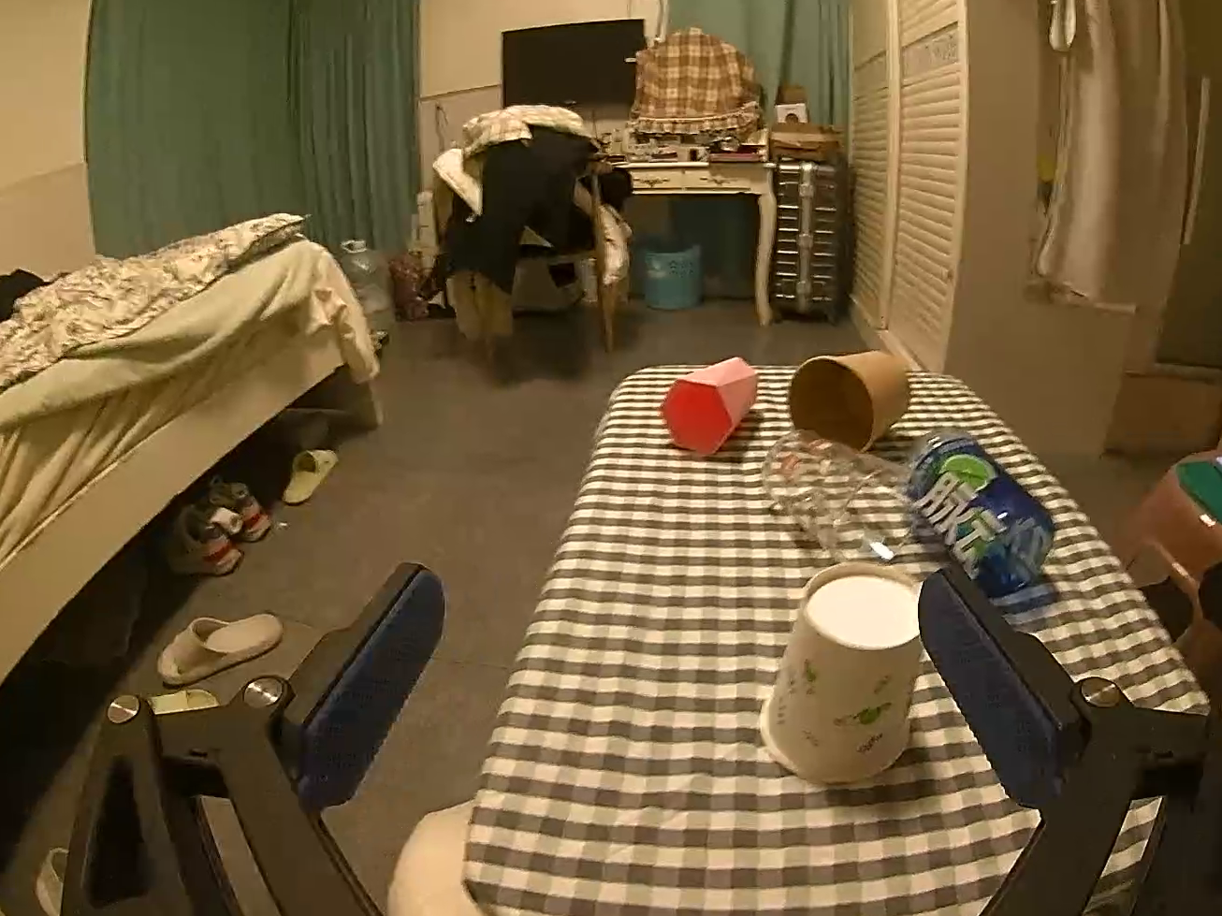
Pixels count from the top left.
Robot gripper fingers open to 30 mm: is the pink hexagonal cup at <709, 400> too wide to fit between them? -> Yes
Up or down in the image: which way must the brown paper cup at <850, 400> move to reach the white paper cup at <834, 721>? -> down
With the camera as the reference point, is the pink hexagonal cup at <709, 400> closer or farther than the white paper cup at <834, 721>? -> farther
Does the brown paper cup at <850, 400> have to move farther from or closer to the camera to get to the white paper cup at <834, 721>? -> closer
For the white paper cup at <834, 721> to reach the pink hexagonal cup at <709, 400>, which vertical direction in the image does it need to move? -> up
